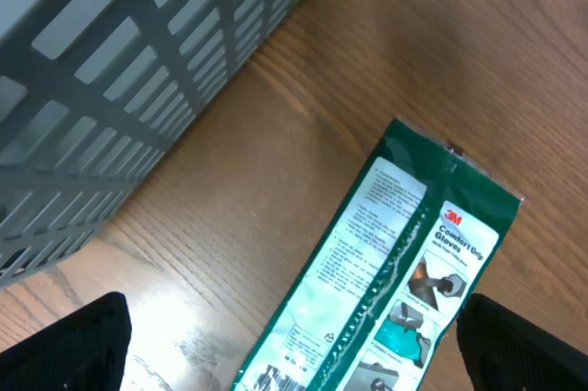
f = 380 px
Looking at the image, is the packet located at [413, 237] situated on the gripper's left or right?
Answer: right
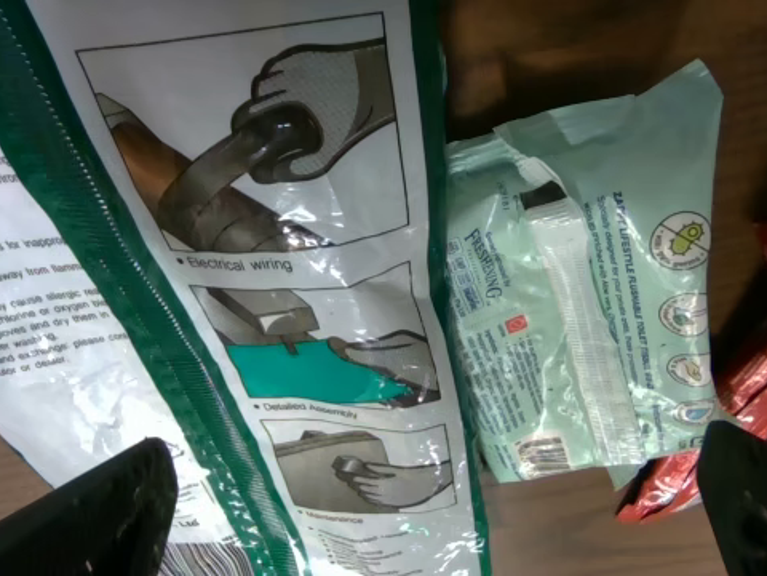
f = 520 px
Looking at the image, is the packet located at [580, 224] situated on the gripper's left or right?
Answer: right
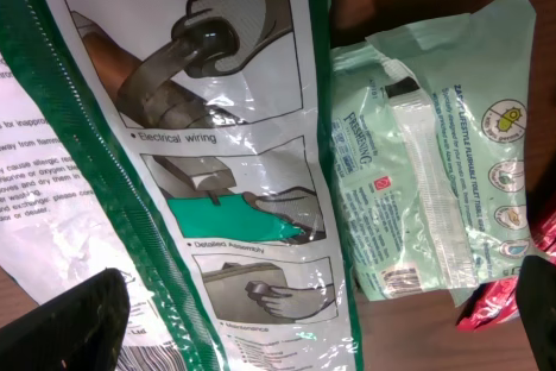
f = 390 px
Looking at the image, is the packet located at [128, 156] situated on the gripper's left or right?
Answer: left
